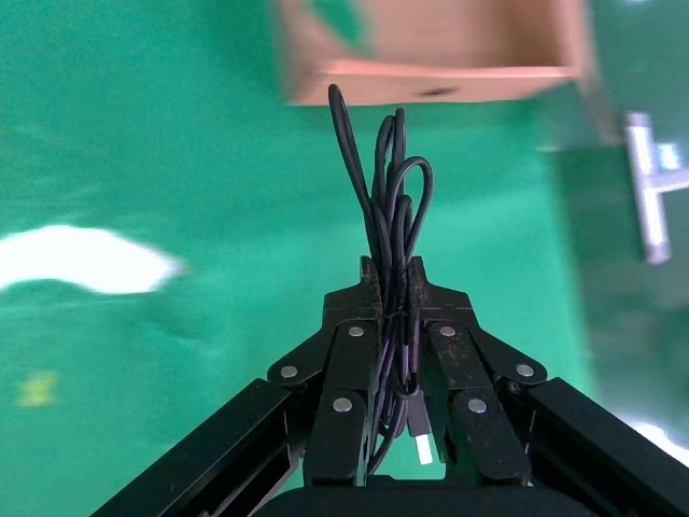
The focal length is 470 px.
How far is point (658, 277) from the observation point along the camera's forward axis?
42.4cm

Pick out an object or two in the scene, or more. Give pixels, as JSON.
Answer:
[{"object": "USB plug", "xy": [421, 442]}]

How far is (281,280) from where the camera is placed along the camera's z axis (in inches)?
11.07

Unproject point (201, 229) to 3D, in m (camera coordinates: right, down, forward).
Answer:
(-0.079, -0.016, 0.265)

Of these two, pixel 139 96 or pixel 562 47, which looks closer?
pixel 139 96

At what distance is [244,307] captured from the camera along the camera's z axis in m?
0.27

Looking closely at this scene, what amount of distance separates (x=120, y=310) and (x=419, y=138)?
0.22 meters

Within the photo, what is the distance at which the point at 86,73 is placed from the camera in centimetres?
24.7

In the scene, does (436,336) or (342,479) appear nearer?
(342,479)

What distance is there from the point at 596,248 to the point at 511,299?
107 mm

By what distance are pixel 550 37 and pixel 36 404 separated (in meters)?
0.40

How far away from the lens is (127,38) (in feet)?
0.84

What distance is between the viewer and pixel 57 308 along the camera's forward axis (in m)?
0.23

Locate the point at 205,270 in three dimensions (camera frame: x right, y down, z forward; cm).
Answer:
(-7.7, 0.7, 26.4)

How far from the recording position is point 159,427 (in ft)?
0.82

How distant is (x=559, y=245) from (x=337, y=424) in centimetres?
34.2

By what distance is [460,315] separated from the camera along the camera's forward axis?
12.3cm

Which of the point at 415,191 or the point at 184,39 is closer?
the point at 184,39
